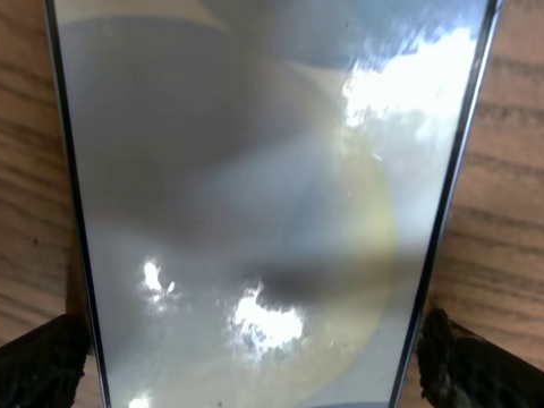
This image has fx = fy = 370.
What's the 3D distance the spot at [421, 135] to the spot at [336, 215], in centimetres?
Answer:
About 2.3 centimeters.
How far is the spot at [509, 36] away from the spot at [431, 227], in centimetres?
Answer:
About 4.0 centimeters.
i need the depth for the spot at [421, 135]
Answer in centimetres.
Answer:
About 7.5 centimeters.
